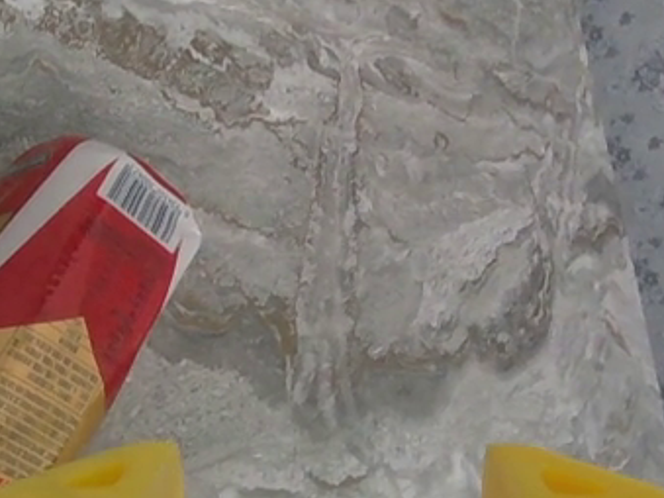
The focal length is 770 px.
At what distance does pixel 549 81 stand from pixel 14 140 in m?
0.428

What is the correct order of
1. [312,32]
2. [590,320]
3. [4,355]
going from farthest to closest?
[590,320] → [312,32] → [4,355]

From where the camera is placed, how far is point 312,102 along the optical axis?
1.336 feet

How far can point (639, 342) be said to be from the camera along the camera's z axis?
2.094 ft

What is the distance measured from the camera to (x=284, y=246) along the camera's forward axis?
1.251ft

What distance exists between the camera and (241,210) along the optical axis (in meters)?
0.365

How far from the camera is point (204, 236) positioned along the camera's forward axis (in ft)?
1.141

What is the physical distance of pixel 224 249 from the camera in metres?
0.354

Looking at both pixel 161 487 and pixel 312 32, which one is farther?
pixel 312 32

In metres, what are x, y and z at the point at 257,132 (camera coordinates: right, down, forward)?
(-0.037, -0.058, 0.378)

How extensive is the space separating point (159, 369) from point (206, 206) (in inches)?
2.99

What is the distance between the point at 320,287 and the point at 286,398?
0.059 metres

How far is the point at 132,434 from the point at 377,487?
14.7cm

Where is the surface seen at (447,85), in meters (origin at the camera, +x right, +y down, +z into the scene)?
(0.075, -0.106, 0.495)

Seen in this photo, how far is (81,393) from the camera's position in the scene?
232 mm

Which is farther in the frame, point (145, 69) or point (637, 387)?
point (637, 387)

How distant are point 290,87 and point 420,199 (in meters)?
0.111

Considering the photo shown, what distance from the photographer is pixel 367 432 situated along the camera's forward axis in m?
0.406

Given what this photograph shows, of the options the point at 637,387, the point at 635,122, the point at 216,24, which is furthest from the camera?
the point at 635,122

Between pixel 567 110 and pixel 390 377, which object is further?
pixel 567 110

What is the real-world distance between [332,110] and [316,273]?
91 mm

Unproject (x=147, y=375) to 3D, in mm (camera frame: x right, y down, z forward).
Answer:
(-76, 52, 320)

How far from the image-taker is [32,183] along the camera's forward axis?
0.801ft
